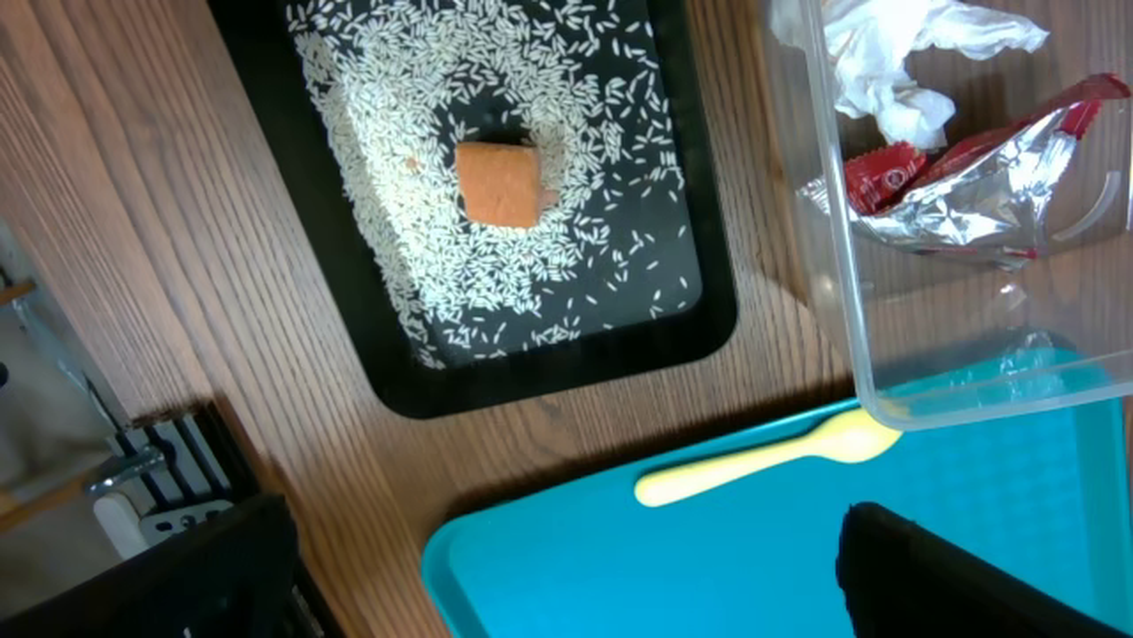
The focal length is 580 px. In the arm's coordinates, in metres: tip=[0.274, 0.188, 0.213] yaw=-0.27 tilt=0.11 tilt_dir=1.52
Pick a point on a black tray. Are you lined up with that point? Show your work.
Black tray: at (427, 392)
Spot straight below the gripper: (577, 243)
Gap right in the image ≈ -0.081 m
Gap up in the image ≈ -0.082 m
Image right, in the arm's axes = (cos(yaw), sin(yaw)) = (cos(-0.27), sin(-0.27)) = (0.964, -0.267)
Image up, in the arm's axes = (-sin(yaw), cos(yaw)) = (0.267, 0.964)
Move = gap right · image right + gap up · image up = -0.081 · (0.964, -0.267) + (-0.082) · (0.267, 0.964) = (-0.100, -0.057) m
New position = tip + move = (0.274, 0.188) + (-0.100, -0.057) = (0.174, 0.131) m
Distance to move = √((-0.100)² + (-0.057)²) = 0.115 m
Lined up (within 0.02 m)? 0.115 ≥ 0.02, so no
